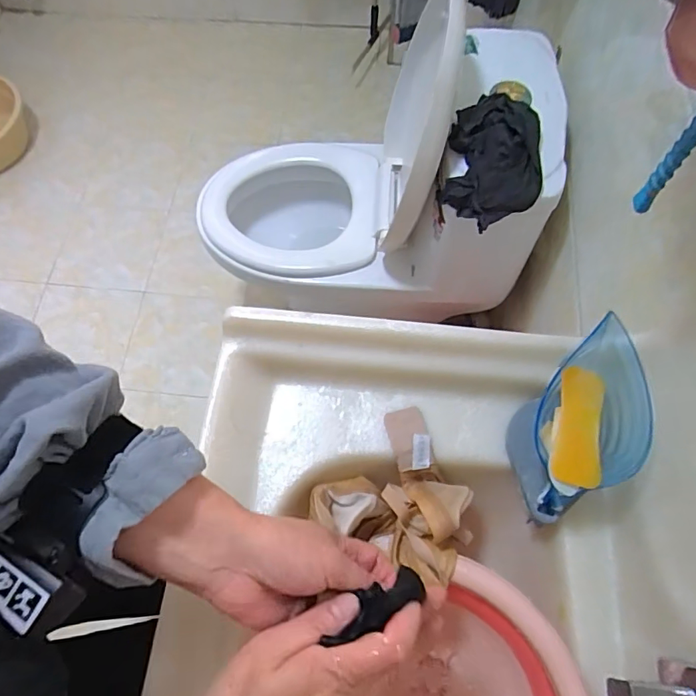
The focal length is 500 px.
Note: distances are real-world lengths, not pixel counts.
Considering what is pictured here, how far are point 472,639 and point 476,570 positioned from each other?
9.6 cm

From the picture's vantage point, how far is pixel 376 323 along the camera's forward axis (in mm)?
483

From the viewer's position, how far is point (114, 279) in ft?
4.897

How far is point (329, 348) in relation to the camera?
49.3cm

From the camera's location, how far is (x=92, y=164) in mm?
1761

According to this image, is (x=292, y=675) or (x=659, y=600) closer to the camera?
(x=292, y=675)

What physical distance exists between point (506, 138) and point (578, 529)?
555 millimetres

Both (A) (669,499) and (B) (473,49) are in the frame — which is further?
(B) (473,49)

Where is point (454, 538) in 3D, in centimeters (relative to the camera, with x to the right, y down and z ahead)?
(10.3, 18.4, 48.4)

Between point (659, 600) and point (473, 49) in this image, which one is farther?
point (473, 49)

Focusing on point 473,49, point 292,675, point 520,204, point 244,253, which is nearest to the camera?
point 292,675

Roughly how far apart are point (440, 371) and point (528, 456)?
11.2 cm

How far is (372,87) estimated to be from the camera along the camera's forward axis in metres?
1.831

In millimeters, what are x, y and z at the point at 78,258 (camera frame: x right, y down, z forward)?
(-806, -267, 1495)

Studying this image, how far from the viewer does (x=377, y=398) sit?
19.95 inches

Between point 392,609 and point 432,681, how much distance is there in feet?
0.830

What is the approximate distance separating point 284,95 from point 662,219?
1.637m

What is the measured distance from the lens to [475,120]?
770 millimetres

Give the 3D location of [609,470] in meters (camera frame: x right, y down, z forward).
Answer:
(0.214, 0.100, 0.409)

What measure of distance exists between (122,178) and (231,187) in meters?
0.684

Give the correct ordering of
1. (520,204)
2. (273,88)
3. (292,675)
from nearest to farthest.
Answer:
(292,675) → (520,204) → (273,88)

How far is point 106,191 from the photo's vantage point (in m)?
1.685

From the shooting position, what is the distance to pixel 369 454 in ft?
1.606
